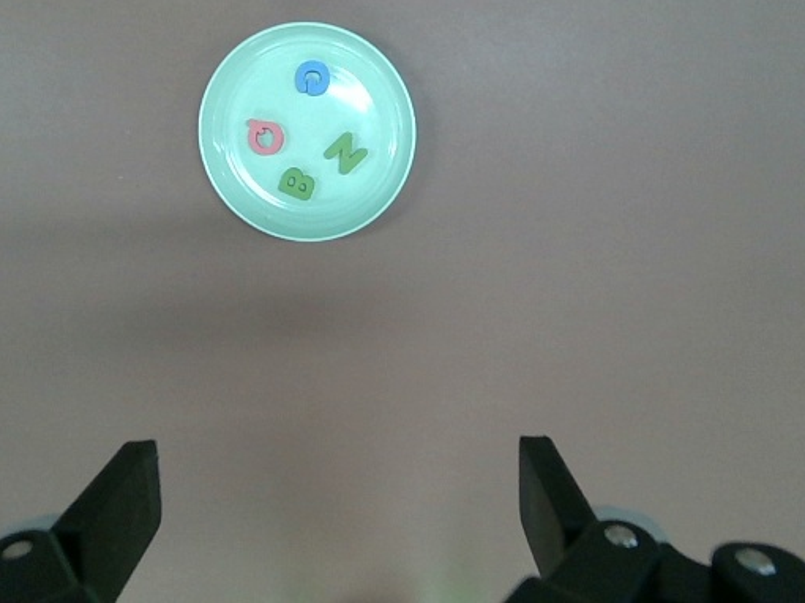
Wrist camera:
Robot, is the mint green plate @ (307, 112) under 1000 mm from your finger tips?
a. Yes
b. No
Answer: a
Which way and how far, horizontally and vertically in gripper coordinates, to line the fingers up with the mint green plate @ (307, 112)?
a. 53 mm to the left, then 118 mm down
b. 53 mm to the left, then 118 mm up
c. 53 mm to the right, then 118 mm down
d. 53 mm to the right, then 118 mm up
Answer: b
